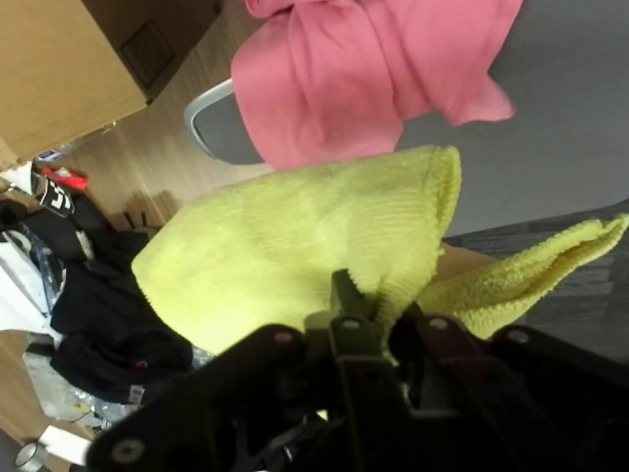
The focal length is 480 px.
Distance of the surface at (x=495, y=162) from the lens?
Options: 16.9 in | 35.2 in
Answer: 35.2 in
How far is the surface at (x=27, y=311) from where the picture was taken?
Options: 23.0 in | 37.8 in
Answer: 37.8 in
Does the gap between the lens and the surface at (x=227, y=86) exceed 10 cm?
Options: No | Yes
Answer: Yes
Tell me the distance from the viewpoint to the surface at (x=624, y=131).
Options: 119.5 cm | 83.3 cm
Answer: 83.3 cm
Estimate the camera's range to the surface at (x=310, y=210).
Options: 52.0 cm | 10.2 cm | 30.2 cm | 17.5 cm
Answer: 17.5 cm
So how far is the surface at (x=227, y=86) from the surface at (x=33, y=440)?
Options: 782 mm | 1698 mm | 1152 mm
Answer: 1698 mm
